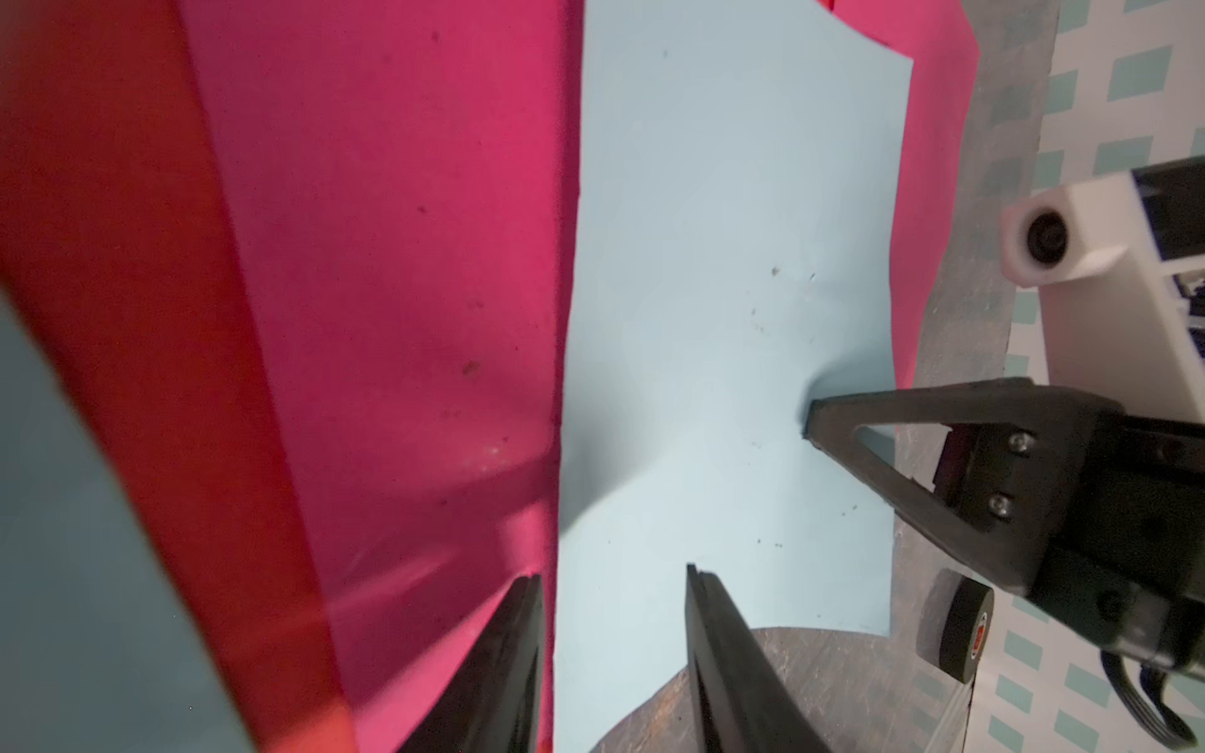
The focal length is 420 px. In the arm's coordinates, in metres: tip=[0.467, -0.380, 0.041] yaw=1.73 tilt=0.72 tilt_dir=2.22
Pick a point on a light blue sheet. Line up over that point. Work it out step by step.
Light blue sheet: pixel (742, 105)
Spot straight below the gripper: (566, 564)
Error right in the image ≈ 0.054 m
Error up in the image ≈ 0.113 m
Image right, in the arm's axes = (cos(yaw), sin(yaw)) = (cos(1.73), sin(1.73)) = (-0.159, 0.987)
Image up, in the arm's axes = (-sin(yaw), cos(yaw)) = (-0.987, -0.159)
Move = error right * image right + error up * image up = 0.054 * (-0.159, 0.987) + 0.113 * (-0.987, -0.159) = (-0.120, 0.035) m
Target = tip + move = (0.467, -0.380) + (-0.120, 0.035) = (0.347, -0.345) m
Length of the move = sqrt((-0.120)^2 + 0.035^2) = 0.125 m
Lined up before the move (within 0.02 m)? 0.125 >= 0.02, so no
